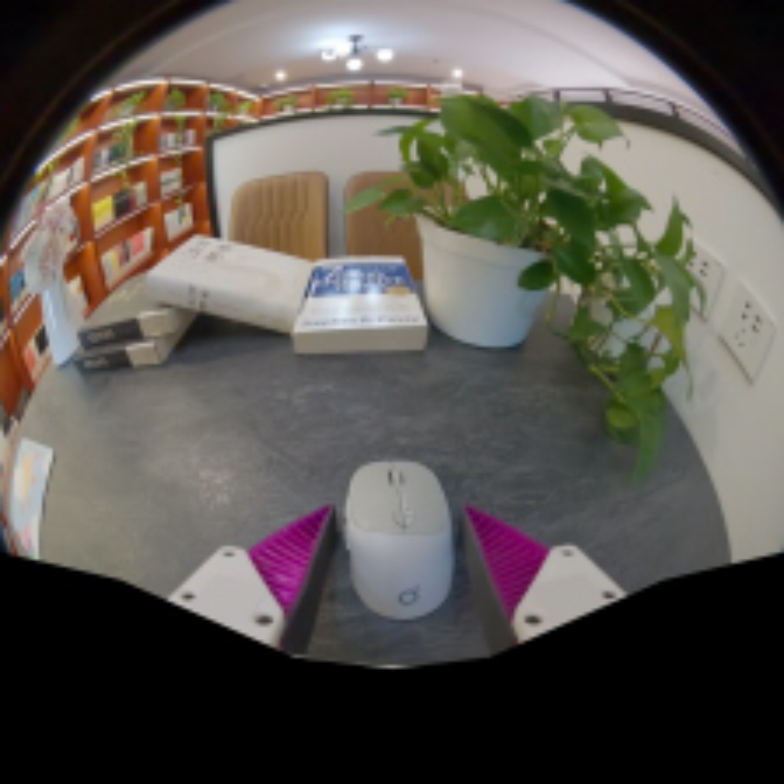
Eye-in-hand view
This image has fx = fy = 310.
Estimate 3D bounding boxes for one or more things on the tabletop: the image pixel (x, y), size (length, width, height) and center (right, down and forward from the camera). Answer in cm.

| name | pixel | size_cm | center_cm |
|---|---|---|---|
| white computer mouse | [397, 512] | [9.9, 5.9, 4.0] | [0.4, 8.6, 16.7] |

